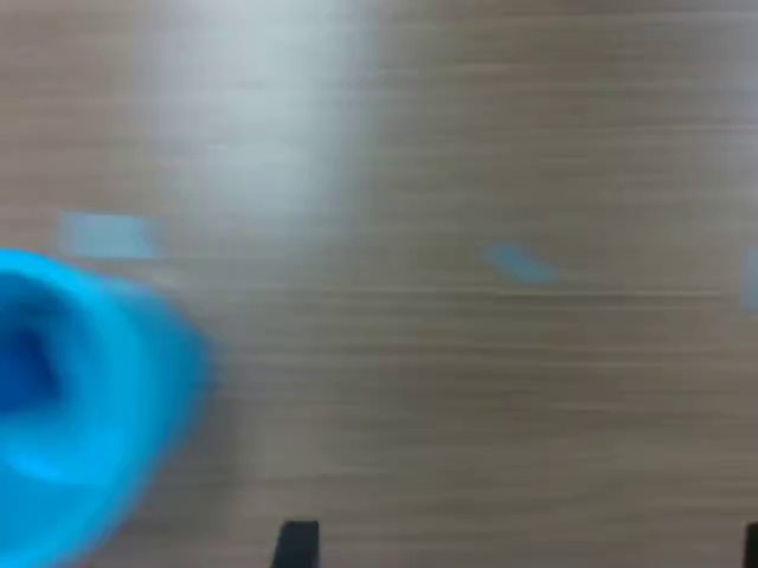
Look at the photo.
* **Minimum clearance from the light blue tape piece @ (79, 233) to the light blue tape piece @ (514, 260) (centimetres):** 12.8
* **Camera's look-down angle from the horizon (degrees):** 87
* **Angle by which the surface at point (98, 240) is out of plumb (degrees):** 90
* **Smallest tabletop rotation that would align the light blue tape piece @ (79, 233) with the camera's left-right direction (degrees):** 4
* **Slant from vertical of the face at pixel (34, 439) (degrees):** 77
